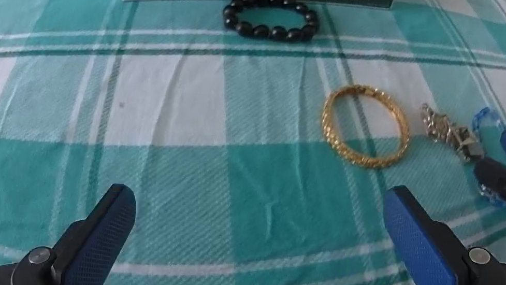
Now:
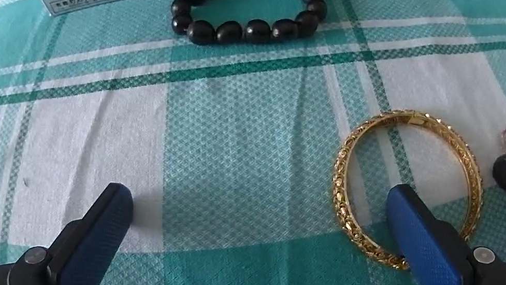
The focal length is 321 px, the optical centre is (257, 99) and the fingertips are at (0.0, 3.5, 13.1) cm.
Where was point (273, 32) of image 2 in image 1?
[288, 35]
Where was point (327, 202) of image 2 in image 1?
[318, 126]
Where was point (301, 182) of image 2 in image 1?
[304, 114]
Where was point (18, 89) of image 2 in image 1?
[104, 46]
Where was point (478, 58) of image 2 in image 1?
[414, 66]
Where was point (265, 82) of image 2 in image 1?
[283, 62]
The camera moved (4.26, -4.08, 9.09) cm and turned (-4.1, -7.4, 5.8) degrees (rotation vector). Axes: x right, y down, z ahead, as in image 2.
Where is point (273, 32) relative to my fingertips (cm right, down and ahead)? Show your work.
In image 1: (288, 35)
Lens distortion: small
Corrected for the turn = (288, 35) rotated by (4.1, 7.4, -5.8) degrees = (323, 4)
Shift in x = 323 - 273 = 50 px
Pixels from centre = 323 - 257 = 66 px
Depth = (focal length * move right - pixels from centre * move ahead) / shift = (321 * 4.26 - 66 * 9.09) / 50 = (1367.46 - 599.94) / 50 = 767.52 / 50 = 15.4 cm
Right of the camera = (x - centre x) * depth / focal length = (273 - 257) * 15.4 / 321 = 0.8 cm
Down from the camera = (y - centre y) * depth / focal length = (32 - 99) * 15.4 / 321 = -3.2 cm
From the fingertips = (right, down, depth) - fingertips = (0.8, -3.2, 15.4) - (0.0, 3.5, 13.1) = (0.8, -6.7, 2.3) cm
Between the fingers? no
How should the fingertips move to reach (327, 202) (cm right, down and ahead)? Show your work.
In image 1: (318, 126)
Lens distortion: small
Corrected for the turn = (318, 126) rotated by (4.1, 7.4, -5.8) degrees = (363, 95)
Shift in y = 95 - 202 = -107 px
Pixels from centre = 95 - 99 = -4 px
Depth = (focal length * move down - pixels from centre * move ahead) / shift = (321 * (-4.08) - (-4) * 9.09) / (-107) = (-1309.68 - (-36.36)) / (-107) = -1273.32 / (-107) = 11.9 cm
Right of the camera: about 2.7 cm
Down from the camera: about 4.1 cm
From the fingertips = (right, down, depth) - fingertips = (2.7, 4.1, 11.9) - (0.0, 3.5, 13.1) = (2.7, 0.6, -1.2) cm
Between the fingers? maybe
